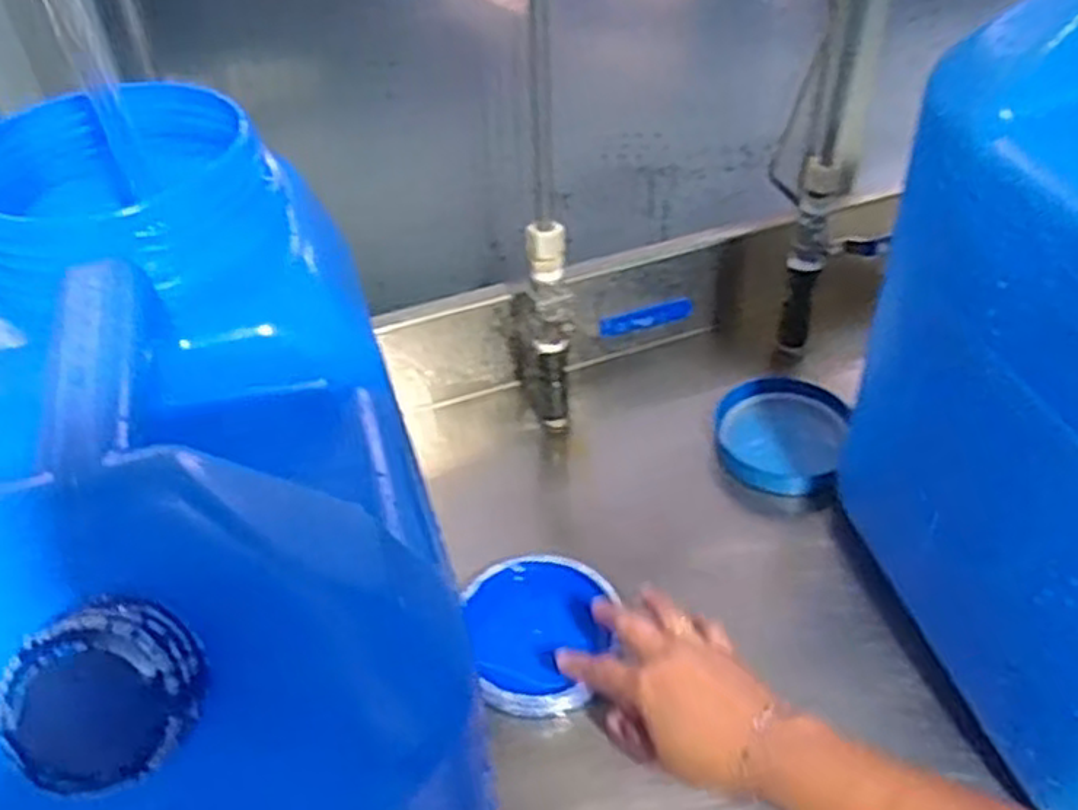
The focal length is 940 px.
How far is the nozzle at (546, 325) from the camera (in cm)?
78.5
